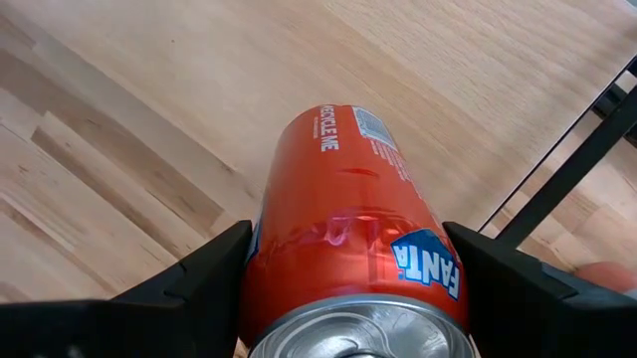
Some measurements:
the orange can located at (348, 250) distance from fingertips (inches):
1.5
